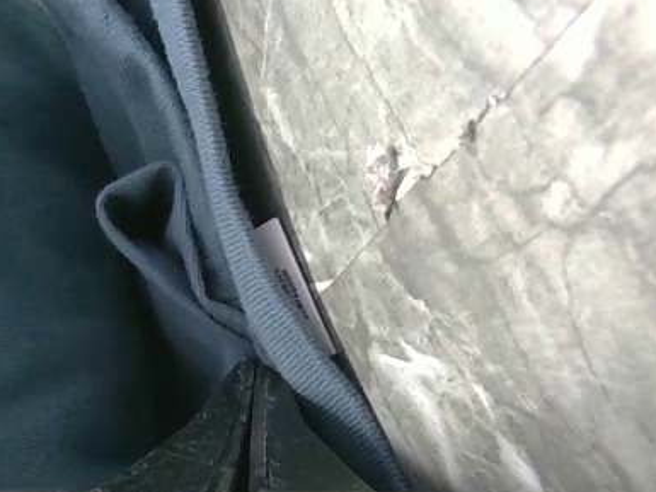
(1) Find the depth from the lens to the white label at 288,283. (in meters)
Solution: About 0.114 m
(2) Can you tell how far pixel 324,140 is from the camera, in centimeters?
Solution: About 8.6 cm
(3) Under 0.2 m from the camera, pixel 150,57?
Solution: Yes
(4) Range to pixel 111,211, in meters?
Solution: About 0.134 m
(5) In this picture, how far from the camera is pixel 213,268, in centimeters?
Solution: About 13.1 cm
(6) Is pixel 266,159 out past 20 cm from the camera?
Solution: No
